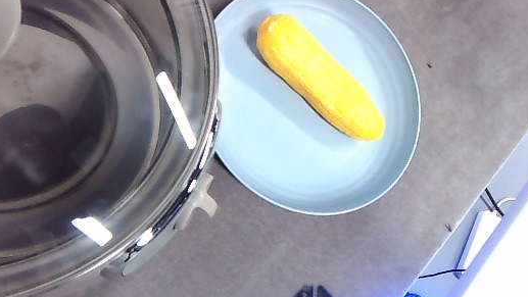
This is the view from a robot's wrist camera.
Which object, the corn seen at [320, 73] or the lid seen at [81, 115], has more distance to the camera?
The corn.
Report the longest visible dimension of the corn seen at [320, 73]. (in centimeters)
13.6 centimeters.
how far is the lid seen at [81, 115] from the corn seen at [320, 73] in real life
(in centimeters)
18.4 centimeters.
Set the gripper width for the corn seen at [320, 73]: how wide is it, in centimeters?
4.3 centimeters.
